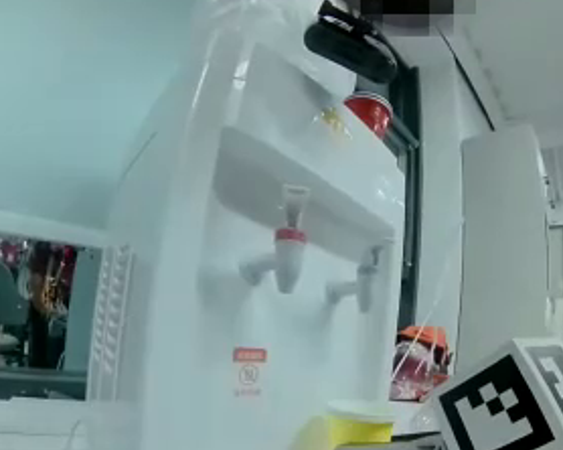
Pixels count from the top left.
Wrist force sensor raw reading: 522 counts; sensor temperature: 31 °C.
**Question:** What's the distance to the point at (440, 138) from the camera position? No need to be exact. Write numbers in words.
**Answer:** one hundred eighty-six centimetres

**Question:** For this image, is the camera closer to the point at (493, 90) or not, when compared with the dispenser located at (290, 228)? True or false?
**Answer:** false

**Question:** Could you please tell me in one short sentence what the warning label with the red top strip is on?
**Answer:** The label is on the front of the white water dispenser.

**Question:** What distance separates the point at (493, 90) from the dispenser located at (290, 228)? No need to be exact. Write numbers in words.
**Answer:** three hundred nineteen centimetres

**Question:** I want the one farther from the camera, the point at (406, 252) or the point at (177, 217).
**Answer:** the point at (406, 252)

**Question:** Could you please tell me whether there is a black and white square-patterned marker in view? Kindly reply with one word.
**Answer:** Yes

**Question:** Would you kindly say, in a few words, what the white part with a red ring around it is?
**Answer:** A water dispenser tap

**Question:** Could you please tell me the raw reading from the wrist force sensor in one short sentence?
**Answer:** The wrist force sensor's raw reading is 522 counts.

